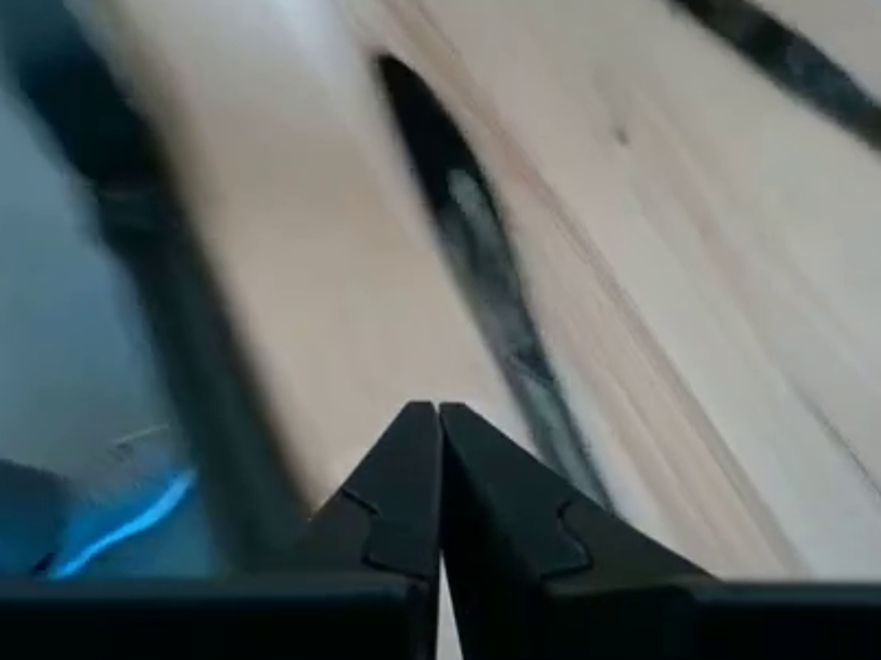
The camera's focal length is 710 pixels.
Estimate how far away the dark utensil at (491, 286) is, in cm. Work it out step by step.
Physical size ≈ 1.7 cm
Edges: (463, 298), (518, 276)
Size in the image = √((518 − 463)² + (298 − 276)²) = 59 px
Depth = focal length × physical size ÷ size in the image = 710 × 1.7 ÷ 59 = 20.5 cm
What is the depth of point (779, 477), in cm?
17.4
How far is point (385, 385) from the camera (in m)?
0.188
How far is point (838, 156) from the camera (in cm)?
21.8
